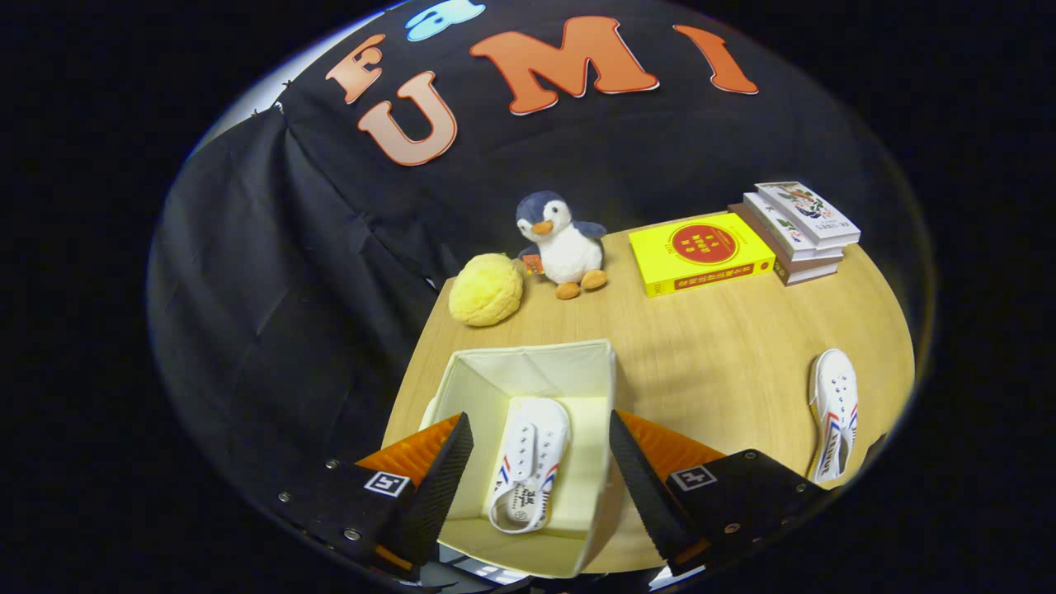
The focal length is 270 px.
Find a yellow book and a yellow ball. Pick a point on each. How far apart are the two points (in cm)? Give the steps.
Yellow book: at (705, 250), depth: about 43.0 cm
Yellow ball: at (489, 283), depth: about 50.3 cm
Gap in the image plane: about 41.4 cm
Depth gap = 50.3 - 43.0 = 7.3 cm
Total distance = sqrt(gap in the image plane^2 + depth gap^2) = sqrt(41.4^2 + 7.3^2) = 42.0 cm
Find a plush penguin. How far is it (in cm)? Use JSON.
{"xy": [563, 236], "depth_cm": 47.7}
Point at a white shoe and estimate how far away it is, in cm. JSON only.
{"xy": [537, 438], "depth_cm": 31.6}
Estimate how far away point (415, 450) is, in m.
0.096
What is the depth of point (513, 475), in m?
0.280
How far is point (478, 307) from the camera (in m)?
0.510
